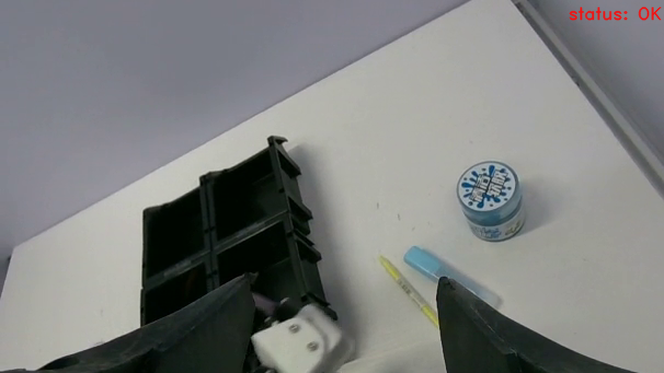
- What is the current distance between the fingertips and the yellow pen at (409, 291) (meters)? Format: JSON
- {"result_m": 0.362}
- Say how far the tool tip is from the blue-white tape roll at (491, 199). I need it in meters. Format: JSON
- {"result_m": 0.328}
